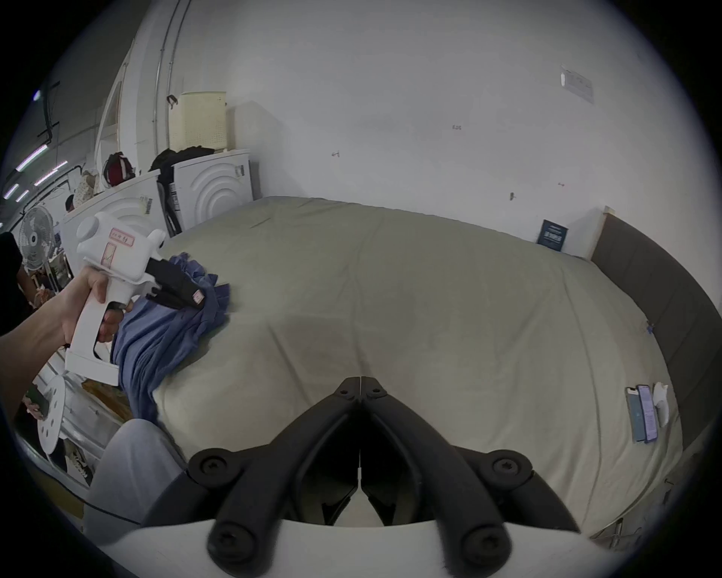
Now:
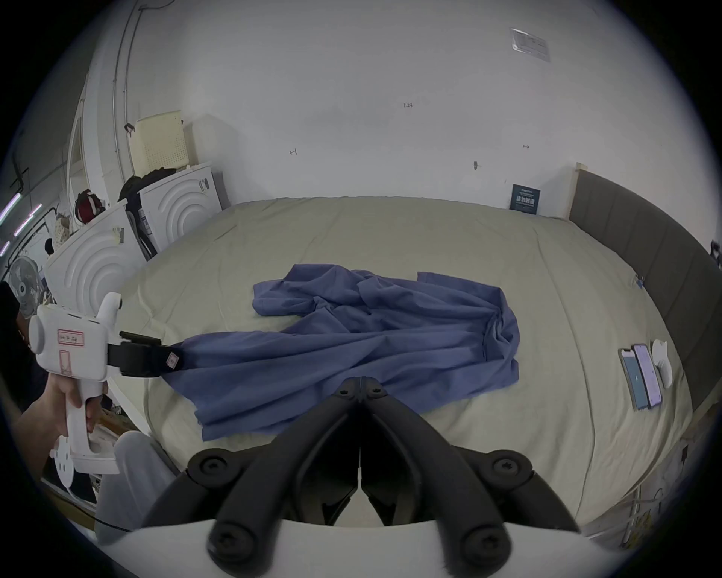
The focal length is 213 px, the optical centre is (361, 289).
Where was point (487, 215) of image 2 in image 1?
[517, 246]
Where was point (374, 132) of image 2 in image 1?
[418, 148]
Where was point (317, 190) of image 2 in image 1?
[354, 196]
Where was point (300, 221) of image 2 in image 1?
[339, 224]
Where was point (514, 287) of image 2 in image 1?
[541, 318]
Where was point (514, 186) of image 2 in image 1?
[545, 222]
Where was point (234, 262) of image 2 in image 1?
[271, 254]
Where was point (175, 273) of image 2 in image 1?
[203, 253]
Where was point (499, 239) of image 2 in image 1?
[529, 272]
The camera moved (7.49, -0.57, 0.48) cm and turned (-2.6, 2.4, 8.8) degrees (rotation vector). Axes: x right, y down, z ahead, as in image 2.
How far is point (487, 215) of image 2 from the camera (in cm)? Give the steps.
In image 1: (517, 246)
Lens distortion: too large to triangulate
Estimated depth ≈ 72.8 cm
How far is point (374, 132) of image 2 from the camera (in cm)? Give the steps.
In image 1: (418, 148)
Lens distortion: too large to triangulate
Estimated depth ≈ 87.4 cm
